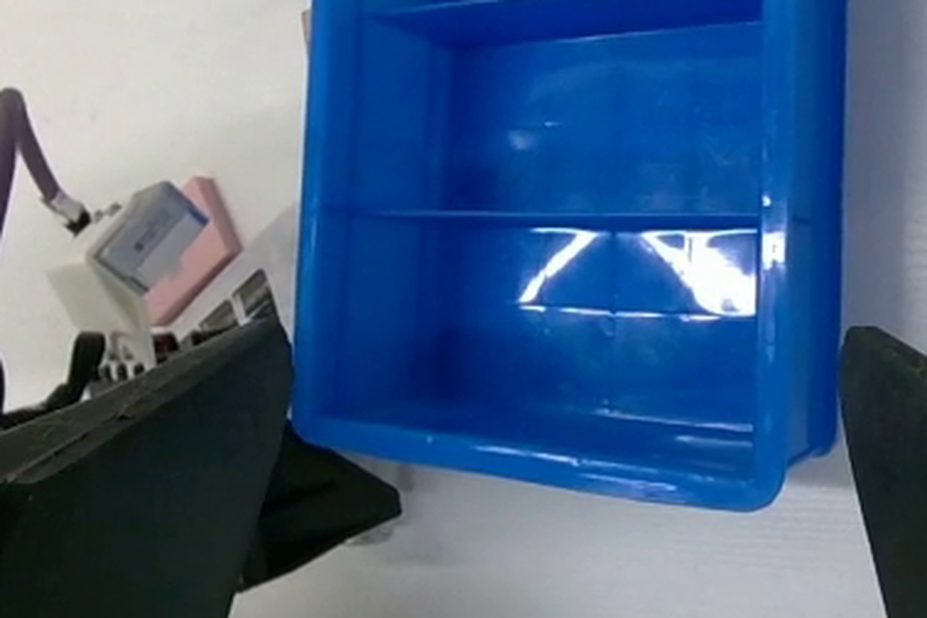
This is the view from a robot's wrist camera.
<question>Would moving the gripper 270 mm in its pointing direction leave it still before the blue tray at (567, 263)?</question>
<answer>no</answer>
